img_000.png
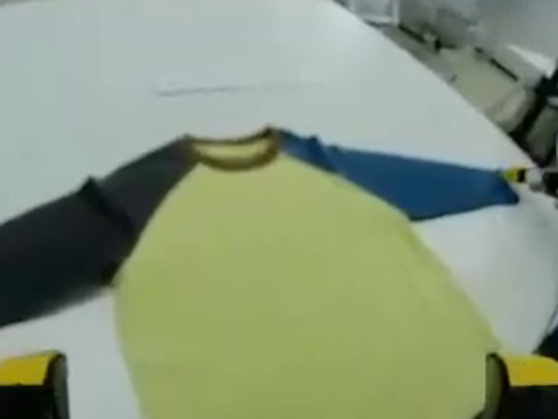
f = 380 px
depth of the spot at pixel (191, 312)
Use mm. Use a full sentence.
The spot at pixel (191, 312) has a depth from the camera of 316 mm.
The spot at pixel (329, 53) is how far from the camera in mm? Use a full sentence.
The spot at pixel (329, 53) lies at roughly 805 mm from the camera.
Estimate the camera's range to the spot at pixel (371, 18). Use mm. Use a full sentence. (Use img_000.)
From the lens, the spot at pixel (371, 18) is about 2184 mm away.
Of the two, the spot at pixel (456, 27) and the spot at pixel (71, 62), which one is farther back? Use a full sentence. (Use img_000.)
Comparing the spot at pixel (456, 27) with the spot at pixel (71, 62), the object at greater depth is the spot at pixel (456, 27).
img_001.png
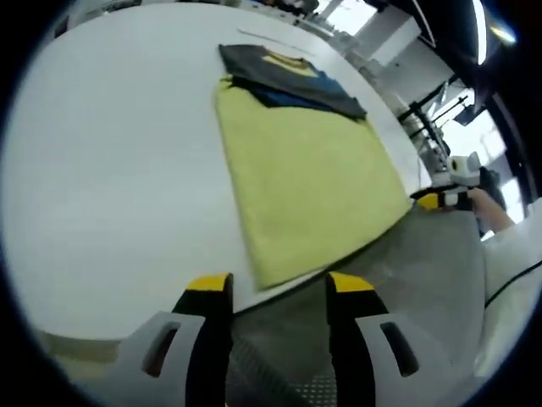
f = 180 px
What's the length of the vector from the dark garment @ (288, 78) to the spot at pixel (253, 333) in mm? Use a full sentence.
The estimated distance from the spot at pixel (253, 333) to the dark garment @ (288, 78) is 373 mm.
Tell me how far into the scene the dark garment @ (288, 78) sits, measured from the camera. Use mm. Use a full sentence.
The camera is separated from the dark garment @ (288, 78) by 277 mm.
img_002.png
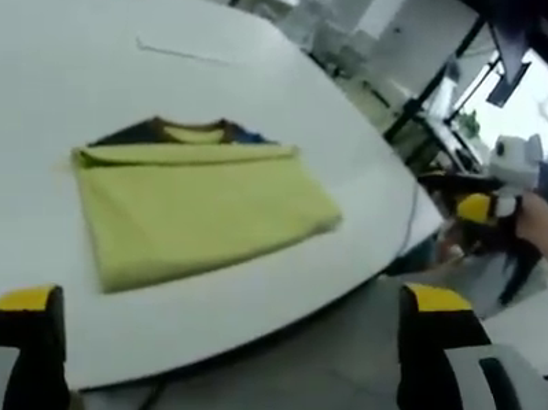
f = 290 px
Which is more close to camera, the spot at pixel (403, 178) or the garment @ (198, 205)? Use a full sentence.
The spot at pixel (403, 178) and the garment @ (198, 205) differ in depth, and the closer of them is the garment @ (198, 205).
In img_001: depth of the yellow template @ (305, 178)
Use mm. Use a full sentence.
In camera coordinates, the yellow template @ (305, 178) has a depth of 192 mm.
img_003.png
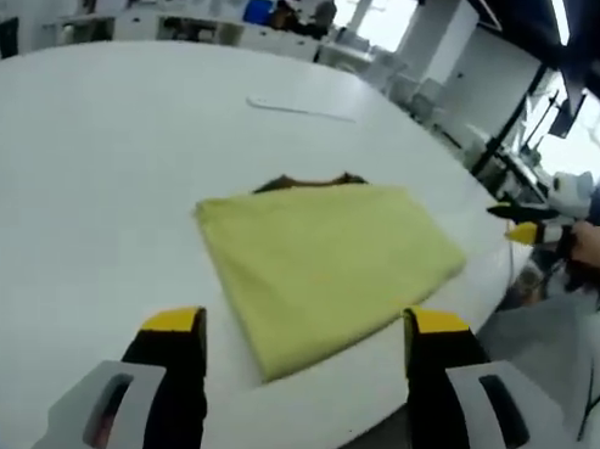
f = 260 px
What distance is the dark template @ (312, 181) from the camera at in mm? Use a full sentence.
Seen from the camera, the dark template @ (312, 181) lies at a depth of 391 mm.
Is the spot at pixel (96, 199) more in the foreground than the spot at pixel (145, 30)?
yes
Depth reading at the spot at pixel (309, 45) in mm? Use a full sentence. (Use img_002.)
The distance from the camera to the spot at pixel (309, 45) is 2433 mm.
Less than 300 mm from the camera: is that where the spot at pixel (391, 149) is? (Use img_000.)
no
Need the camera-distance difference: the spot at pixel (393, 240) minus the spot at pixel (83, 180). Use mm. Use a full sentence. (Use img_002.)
Measured from the camera, the spot at pixel (393, 240) sits behind the spot at pixel (83, 180) by 279 mm.
